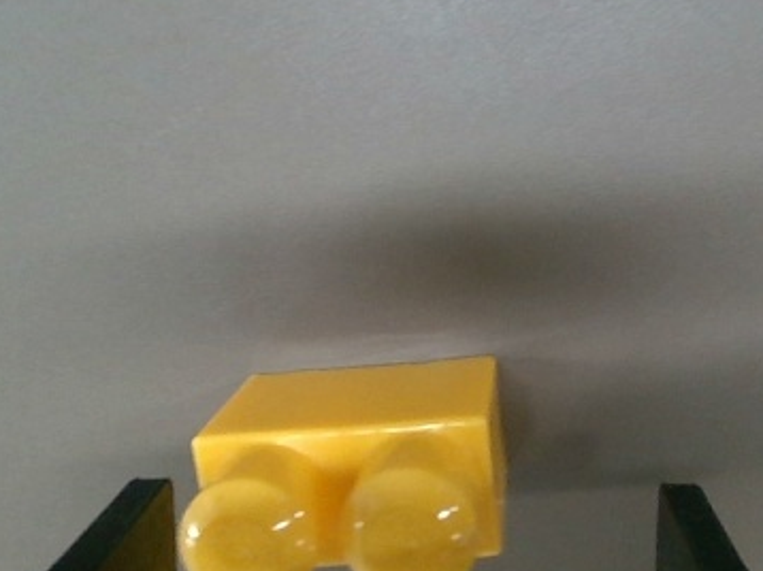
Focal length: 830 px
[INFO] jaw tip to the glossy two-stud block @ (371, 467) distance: 1.3 centimeters
